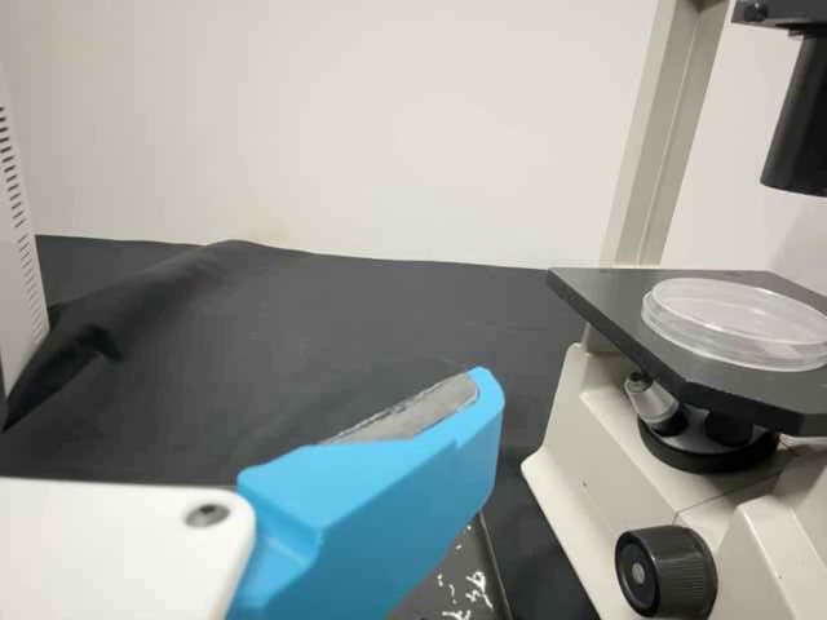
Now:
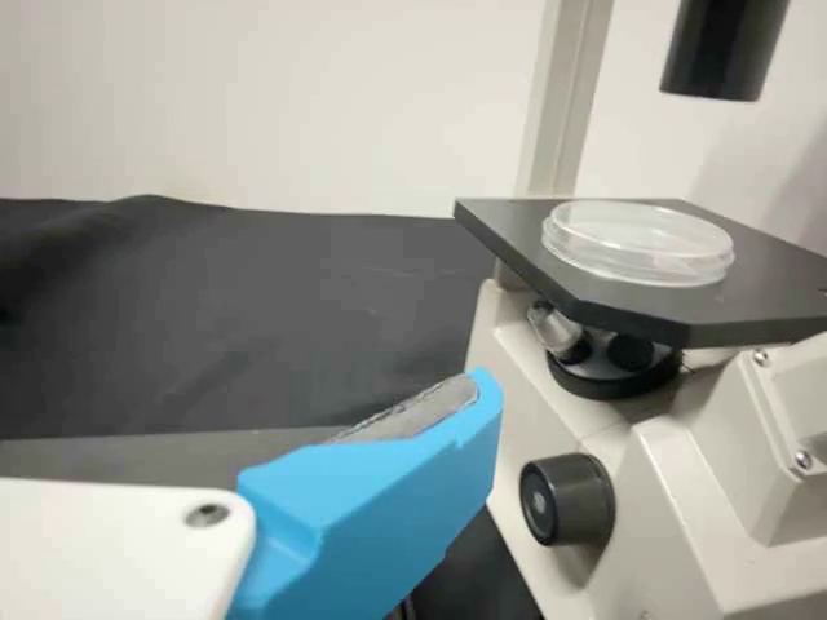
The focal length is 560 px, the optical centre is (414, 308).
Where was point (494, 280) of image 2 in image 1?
[581, 345]
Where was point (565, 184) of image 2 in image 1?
[651, 254]
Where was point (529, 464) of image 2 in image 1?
[626, 534]
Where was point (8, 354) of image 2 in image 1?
[122, 390]
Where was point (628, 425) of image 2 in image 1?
[731, 503]
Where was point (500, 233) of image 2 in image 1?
[597, 305]
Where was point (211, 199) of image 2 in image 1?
[291, 245]
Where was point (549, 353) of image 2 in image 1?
[643, 422]
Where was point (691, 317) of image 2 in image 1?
[800, 405]
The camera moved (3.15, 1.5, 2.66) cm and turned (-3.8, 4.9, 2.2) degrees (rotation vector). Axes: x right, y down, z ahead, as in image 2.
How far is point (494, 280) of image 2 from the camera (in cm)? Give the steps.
In image 1: (581, 345)
Lens distortion: small
With the camera's turn undone = (581, 345) rotated by (3.8, -4.9, -2.2) degrees = (530, 302)
Shift in x = 530 - 494 = 36 px
Pixels from centre = 530 - 414 = 116 px
Depth = (focal length * move right - pixels from centre * move ahead) / shift = (560 * 3.15 - 116 * 2.66) / 36 = (1764 - 308.56) / 36 = 1455.44 / 36 = 40.4 cm
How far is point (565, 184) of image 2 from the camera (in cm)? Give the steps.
In image 1: (651, 254)
Lens distortion: small
With the camera's turn undone = (651, 254) rotated by (3.8, -4.9, -2.2) degrees = (595, 211)
Shift in x = 595 - 565 = 30 px
Pixels from centre = 595 - 414 = 181 px
Depth = (focal length * move right - pixels from centre * move ahead) / shift = (560 * 3.15 - 181 * 2.66) / 30 = (1764 - 481.46) / 30 = 1282.54 / 30 = 42.8 cm
